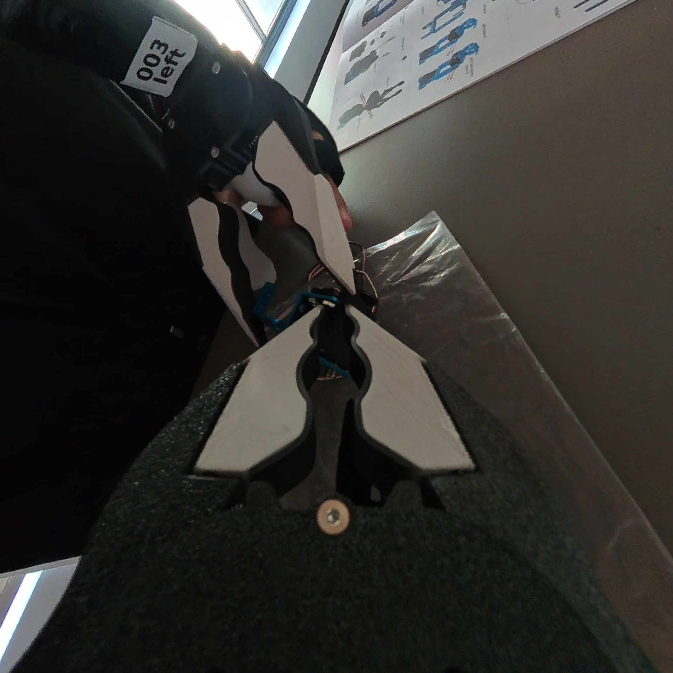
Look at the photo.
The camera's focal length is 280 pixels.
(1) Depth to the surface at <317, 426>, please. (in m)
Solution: Relative to the camera, the surface at <317, 426> sits at a depth of 0.191 m.
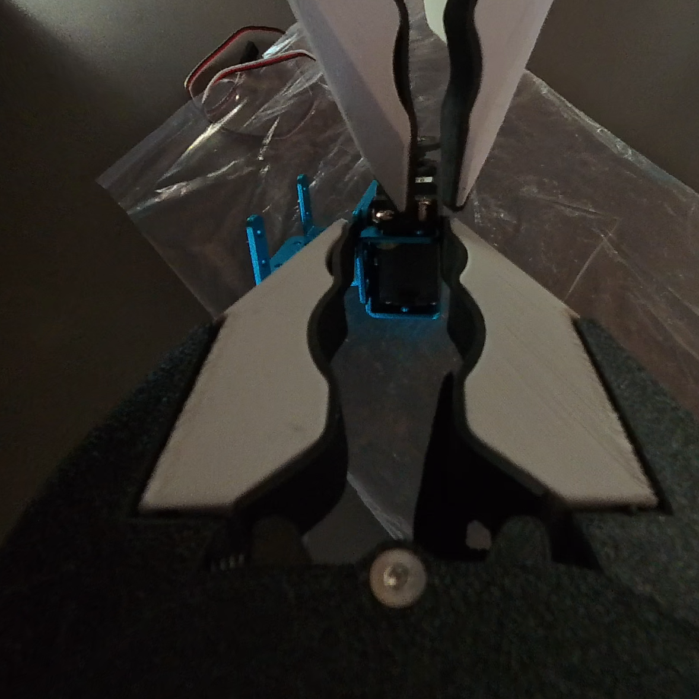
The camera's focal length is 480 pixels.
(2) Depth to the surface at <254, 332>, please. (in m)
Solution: Relative to the camera, the surface at <254, 332> sits at a depth of 0.094 m.
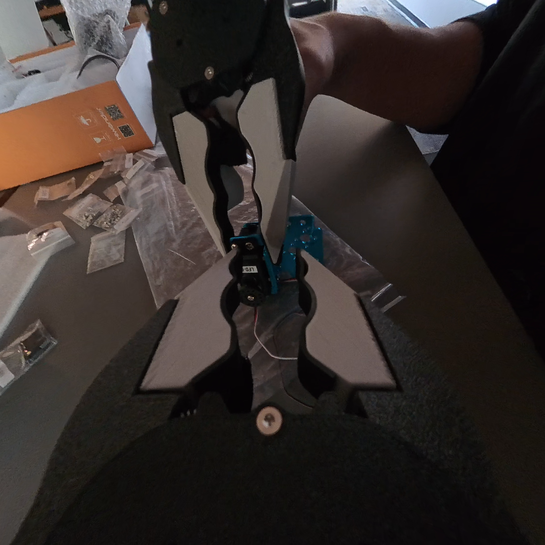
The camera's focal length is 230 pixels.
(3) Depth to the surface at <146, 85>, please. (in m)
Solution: Relative to the camera, the surface at <146, 85> sits at a depth of 0.392 m.
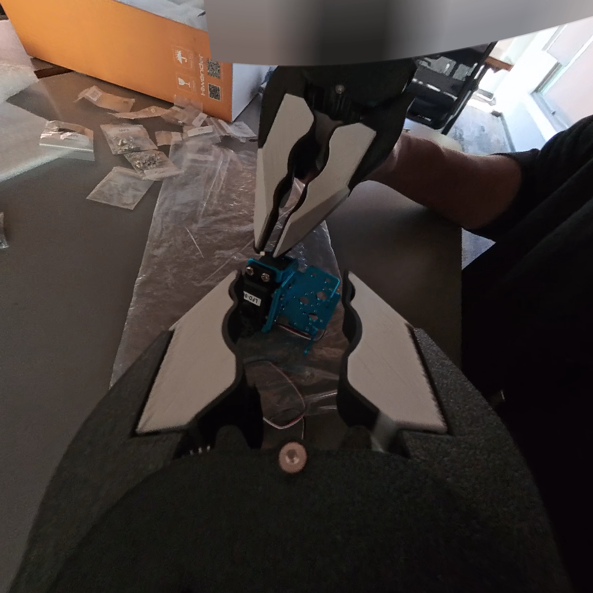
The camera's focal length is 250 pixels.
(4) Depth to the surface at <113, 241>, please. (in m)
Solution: Relative to the camera, the surface at <113, 241> sits at a depth of 0.210 m.
